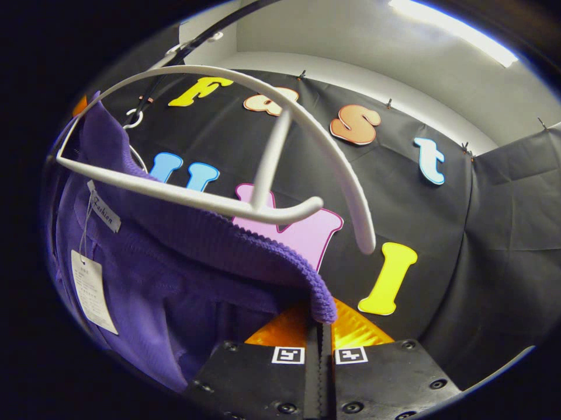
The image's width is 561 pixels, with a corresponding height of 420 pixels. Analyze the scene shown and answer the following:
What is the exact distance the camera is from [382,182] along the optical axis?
58.9 centimetres

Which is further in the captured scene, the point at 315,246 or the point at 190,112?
the point at 190,112

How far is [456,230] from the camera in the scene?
52.8cm

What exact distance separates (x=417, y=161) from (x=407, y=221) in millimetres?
319

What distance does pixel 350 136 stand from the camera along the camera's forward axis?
2.086 ft

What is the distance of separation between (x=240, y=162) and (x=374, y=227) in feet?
1.68

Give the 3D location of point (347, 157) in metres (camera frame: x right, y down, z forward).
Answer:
(0.235, -0.219, 0.617)

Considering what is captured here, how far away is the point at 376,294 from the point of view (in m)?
0.49

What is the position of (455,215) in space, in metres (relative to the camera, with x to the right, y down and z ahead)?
(0.742, 0.022, 0.545)

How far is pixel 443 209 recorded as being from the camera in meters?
0.55

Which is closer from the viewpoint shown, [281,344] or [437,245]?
[281,344]

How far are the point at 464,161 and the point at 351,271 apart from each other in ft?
3.09

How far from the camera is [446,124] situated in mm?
948

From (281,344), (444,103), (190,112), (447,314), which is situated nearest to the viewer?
(281,344)

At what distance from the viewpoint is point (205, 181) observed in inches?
23.43

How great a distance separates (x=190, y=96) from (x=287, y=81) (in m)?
0.49

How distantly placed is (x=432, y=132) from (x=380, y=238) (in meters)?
0.75

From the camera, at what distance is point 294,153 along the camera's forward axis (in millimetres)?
620

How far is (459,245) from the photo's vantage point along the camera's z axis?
0.51m

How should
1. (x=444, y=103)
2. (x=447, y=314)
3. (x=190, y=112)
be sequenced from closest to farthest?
(x=447, y=314) → (x=190, y=112) → (x=444, y=103)

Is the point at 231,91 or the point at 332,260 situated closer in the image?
the point at 332,260

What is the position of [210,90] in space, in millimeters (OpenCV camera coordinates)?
(-392, -664, 711)

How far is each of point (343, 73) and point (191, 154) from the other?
3.754ft
